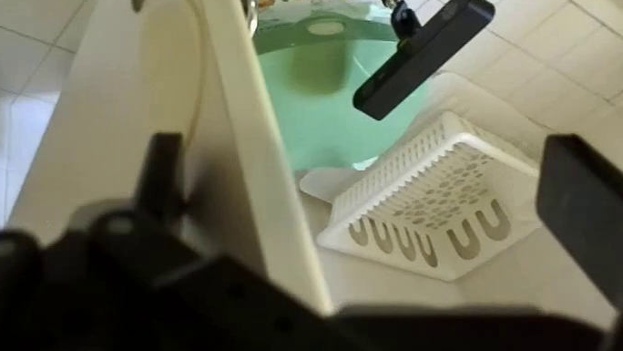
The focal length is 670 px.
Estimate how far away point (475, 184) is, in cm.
139.8
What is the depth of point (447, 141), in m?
1.079
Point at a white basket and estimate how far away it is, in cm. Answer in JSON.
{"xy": [437, 208], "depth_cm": 143.2}
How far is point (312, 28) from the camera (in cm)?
72.5
